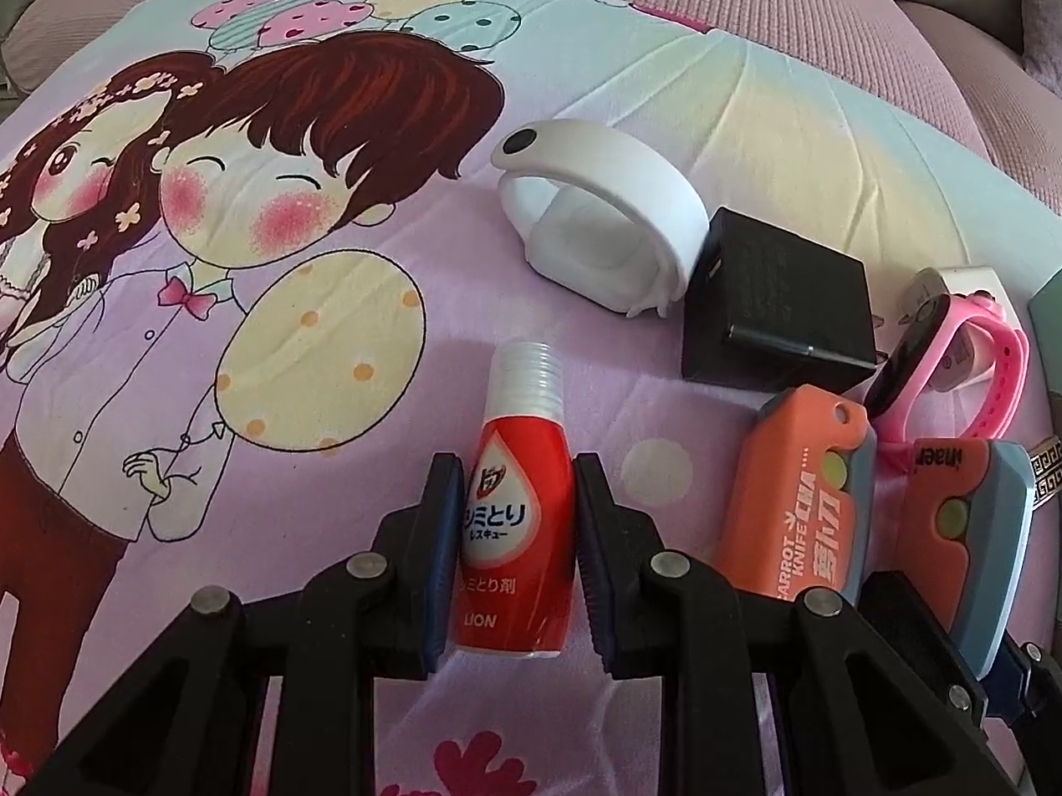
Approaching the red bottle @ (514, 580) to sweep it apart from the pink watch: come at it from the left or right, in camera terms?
right
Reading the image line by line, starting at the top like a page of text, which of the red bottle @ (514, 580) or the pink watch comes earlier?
the pink watch
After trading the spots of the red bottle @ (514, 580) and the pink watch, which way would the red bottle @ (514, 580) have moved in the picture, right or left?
right
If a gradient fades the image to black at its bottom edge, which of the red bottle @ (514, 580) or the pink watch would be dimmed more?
the red bottle
